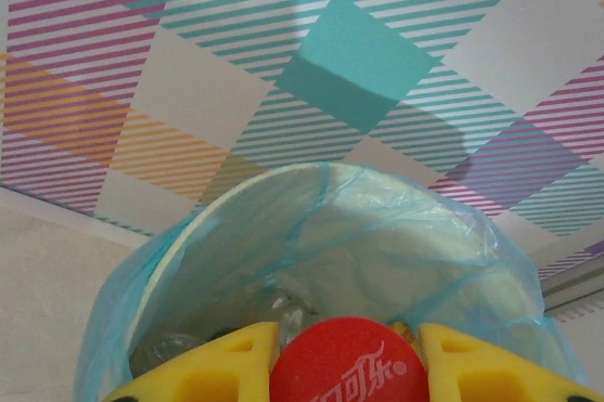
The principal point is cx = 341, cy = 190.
How far and in which direction is the red-capped bottle from the gripper's fingertips? Give it as x, y, z in cm using camera axes x right, y down, z forward.
=> -0.1, -0.2, -2.1
